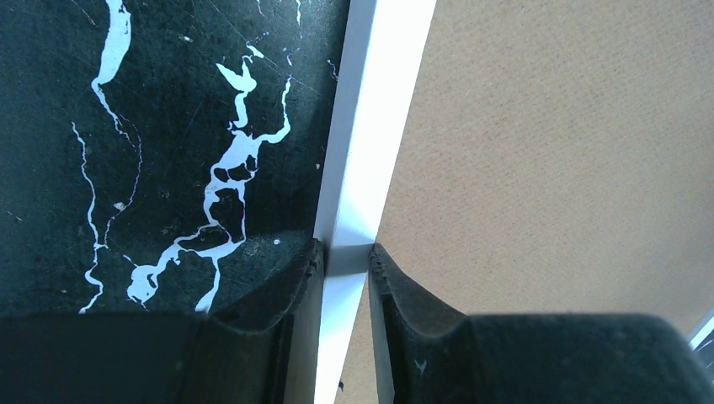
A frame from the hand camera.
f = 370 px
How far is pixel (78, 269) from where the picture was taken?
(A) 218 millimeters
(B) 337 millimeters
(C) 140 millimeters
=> C
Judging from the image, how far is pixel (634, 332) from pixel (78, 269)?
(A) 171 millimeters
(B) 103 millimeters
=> A
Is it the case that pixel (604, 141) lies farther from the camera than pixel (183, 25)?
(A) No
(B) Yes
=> B
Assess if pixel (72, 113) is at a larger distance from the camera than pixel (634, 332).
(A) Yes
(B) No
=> A
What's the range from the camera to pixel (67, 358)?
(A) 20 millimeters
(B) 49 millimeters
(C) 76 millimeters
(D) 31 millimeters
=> D
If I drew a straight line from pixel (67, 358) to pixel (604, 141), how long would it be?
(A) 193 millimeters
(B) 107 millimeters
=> A
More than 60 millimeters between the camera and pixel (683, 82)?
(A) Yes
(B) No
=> A
